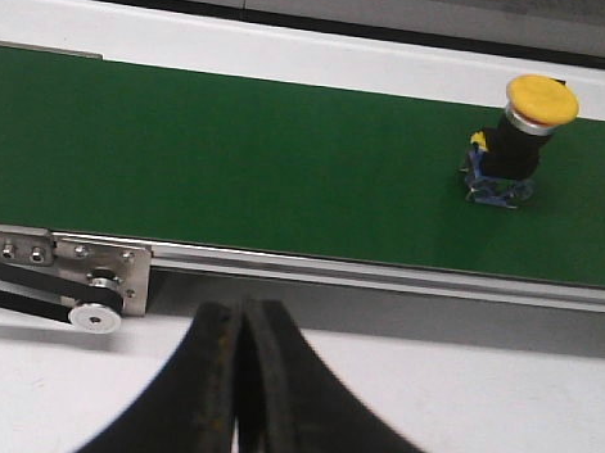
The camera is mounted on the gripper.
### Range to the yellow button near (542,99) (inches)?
About 13.4 inches

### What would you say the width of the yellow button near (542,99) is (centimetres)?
About 3.7 centimetres

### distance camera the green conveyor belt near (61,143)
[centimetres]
About 37.1 centimetres

